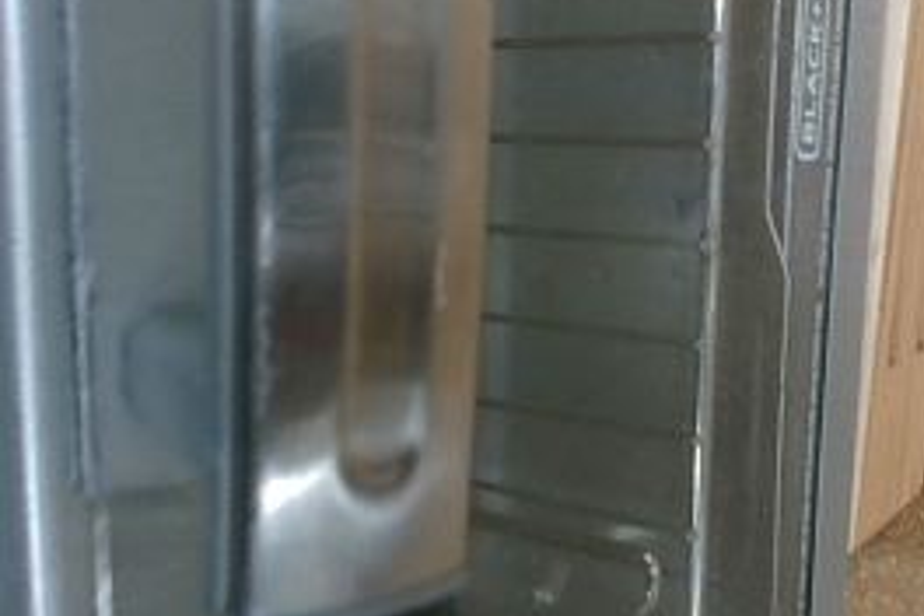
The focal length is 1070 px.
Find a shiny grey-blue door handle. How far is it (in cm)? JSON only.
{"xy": [351, 278], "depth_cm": 7.9}
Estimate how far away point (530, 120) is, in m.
0.209
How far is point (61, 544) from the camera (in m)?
0.118
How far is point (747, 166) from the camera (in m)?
0.208
